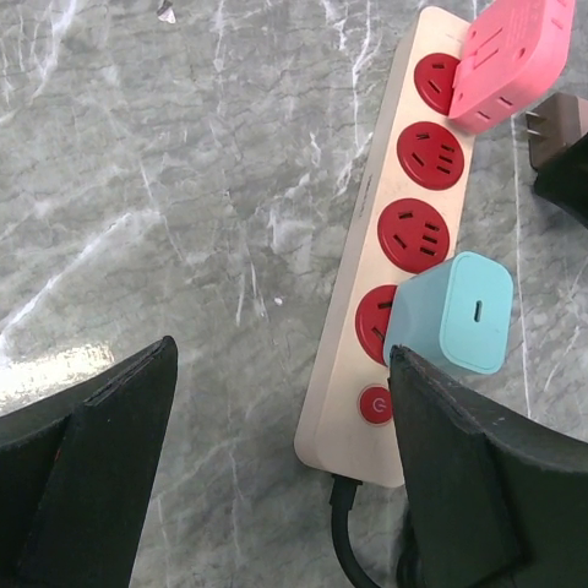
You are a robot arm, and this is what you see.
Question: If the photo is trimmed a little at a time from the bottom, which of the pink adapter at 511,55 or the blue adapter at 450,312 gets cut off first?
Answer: the blue adapter

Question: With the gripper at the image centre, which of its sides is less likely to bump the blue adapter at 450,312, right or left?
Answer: left

